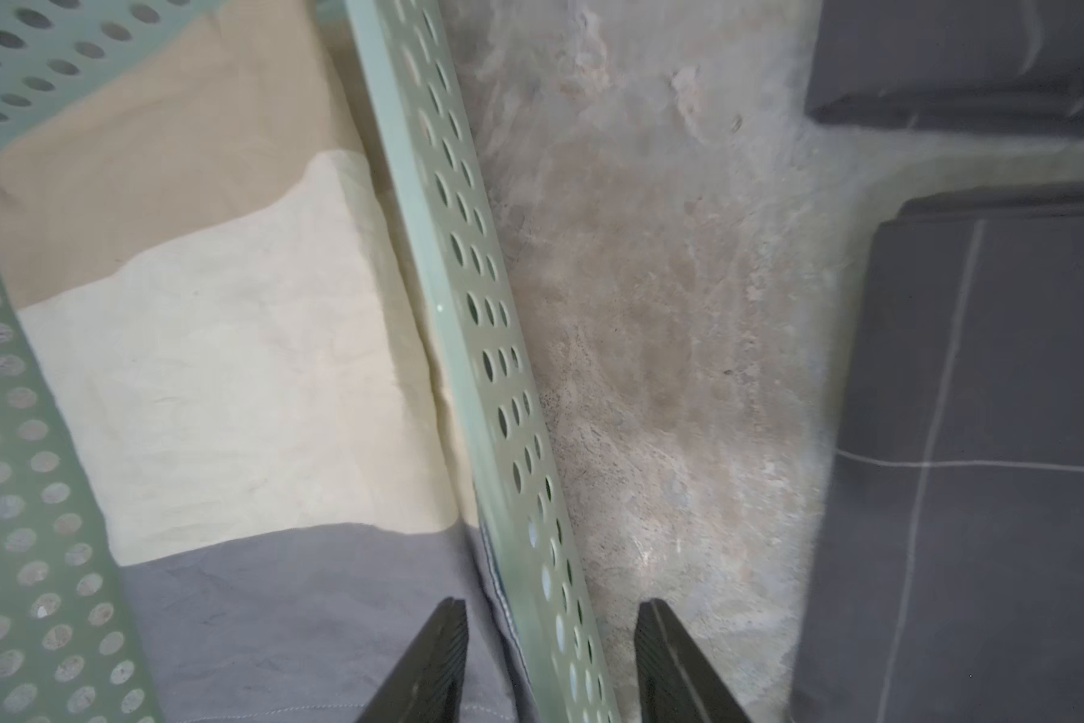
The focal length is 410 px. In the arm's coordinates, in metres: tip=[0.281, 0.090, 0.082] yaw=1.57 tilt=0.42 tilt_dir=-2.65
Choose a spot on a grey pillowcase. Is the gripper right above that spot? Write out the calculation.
Grey pillowcase: pixel (288, 616)
Spot straight below the gripper: (595, 489)
Offset right in the image ≈ -0.118 m
Offset up in the image ≈ -0.048 m
Image right, in the arm's axes = (cos(yaw), sin(yaw)) = (cos(1.57), sin(1.57)) = (0.001, 1.000)
Image up, in the arm's axes = (-sin(yaw), cos(yaw)) = (-1.000, 0.001)
Move = offset right * image right + offset up * image up = -0.118 * (0.001, 1.000) + (-0.048) * (-1.000, 0.001) = (0.048, -0.118) m
Target = tip + move = (0.281, 0.090) + (0.048, -0.118) = (0.329, -0.028) m
Distance to move = sqrt(0.048^2 + (-0.118)^2) = 0.127 m
Lined up (within 0.02 m)? 0.127 >= 0.02, so no
